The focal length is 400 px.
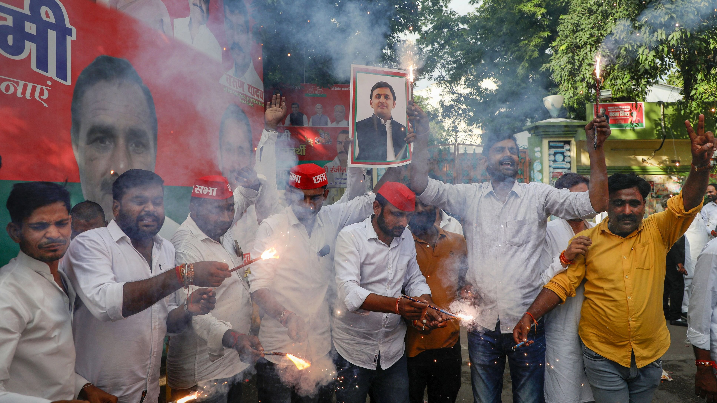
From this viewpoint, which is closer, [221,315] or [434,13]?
[221,315]

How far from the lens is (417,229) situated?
3537 mm

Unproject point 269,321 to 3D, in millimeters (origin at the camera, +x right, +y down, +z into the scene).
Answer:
(-665, 903, 3014)

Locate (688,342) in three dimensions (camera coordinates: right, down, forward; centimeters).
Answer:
(476, 204, 579)

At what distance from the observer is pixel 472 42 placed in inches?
587

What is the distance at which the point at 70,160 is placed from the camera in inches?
123

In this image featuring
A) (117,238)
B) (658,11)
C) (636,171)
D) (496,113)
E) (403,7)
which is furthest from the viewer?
(496,113)

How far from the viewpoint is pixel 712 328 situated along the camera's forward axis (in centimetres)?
290

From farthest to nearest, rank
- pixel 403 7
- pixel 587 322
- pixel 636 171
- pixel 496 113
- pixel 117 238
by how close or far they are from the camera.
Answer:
pixel 496 113 → pixel 636 171 → pixel 403 7 → pixel 587 322 → pixel 117 238

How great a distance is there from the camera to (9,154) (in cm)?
257

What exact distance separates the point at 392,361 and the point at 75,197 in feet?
9.09

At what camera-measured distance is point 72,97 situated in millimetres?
3135

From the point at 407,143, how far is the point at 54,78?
2663mm

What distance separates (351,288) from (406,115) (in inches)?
60.1

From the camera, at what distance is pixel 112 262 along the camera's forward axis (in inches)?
88.7

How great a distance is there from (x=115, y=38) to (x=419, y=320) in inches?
137

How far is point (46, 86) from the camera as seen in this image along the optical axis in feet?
9.39

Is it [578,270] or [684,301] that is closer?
[578,270]

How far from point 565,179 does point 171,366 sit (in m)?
3.66

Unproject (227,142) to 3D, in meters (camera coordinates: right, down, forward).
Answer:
(-1.77, -0.80, 5.41)

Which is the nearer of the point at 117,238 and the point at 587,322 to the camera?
the point at 117,238

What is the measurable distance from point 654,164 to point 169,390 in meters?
14.3

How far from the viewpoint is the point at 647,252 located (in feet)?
8.76
